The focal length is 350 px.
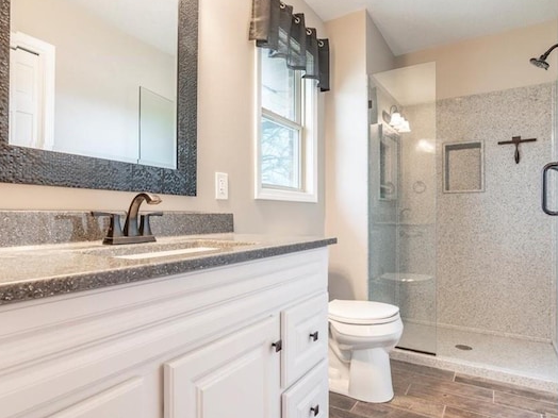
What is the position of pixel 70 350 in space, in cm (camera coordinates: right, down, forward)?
(-33, 23, 57)

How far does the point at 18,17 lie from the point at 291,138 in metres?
1.61

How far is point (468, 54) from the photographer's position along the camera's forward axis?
2933 millimetres

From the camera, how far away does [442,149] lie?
9.85ft

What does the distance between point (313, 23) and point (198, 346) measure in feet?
7.75

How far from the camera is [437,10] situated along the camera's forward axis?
8.14ft

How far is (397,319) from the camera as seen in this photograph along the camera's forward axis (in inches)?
74.5

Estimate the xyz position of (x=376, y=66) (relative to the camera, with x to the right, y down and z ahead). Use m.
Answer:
(0.74, -1.07, 2.69)

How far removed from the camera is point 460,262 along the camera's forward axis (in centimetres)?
291

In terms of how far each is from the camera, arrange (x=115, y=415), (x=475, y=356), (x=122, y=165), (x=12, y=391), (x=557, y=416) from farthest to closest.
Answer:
(x=475, y=356), (x=557, y=416), (x=122, y=165), (x=115, y=415), (x=12, y=391)

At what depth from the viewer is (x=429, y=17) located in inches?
102

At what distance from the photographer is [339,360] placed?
201cm

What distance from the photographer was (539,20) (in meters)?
2.60

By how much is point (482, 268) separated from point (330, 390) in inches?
67.7

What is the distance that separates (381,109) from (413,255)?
113cm

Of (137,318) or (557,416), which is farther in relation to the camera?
(557,416)

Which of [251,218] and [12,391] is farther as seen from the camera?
[251,218]

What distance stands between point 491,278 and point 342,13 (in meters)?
2.33

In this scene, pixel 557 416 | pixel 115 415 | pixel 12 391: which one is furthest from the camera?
pixel 557 416

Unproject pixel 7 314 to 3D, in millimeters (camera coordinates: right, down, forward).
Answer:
(-376, 147, 496)

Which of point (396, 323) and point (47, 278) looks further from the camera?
point (396, 323)

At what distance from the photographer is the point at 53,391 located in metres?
0.54

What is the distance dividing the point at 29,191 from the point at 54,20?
0.53m
